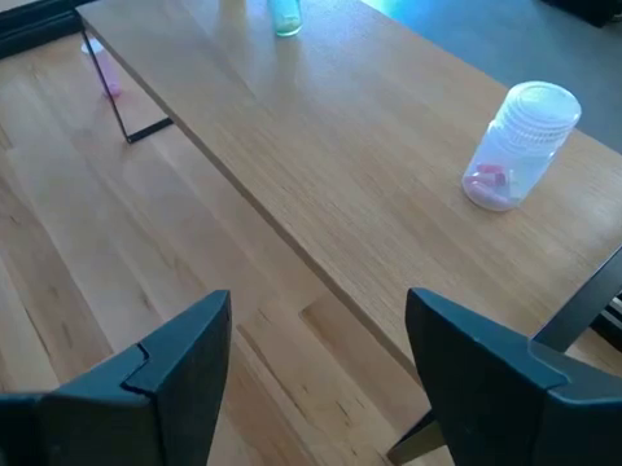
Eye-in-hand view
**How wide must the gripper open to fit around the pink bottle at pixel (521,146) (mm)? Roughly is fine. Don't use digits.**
Thirty-five millimetres

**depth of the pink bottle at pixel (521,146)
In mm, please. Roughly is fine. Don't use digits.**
Two hundred millimetres

